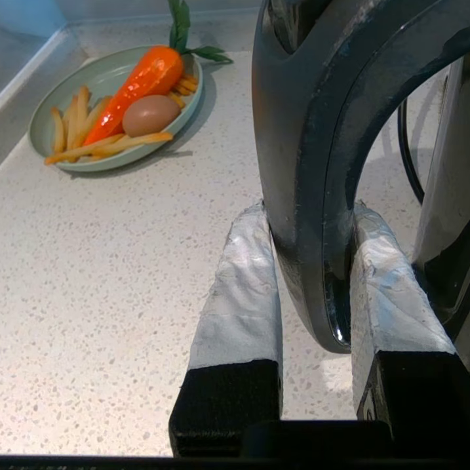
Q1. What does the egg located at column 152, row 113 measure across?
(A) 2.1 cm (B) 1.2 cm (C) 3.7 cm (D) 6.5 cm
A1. (C)

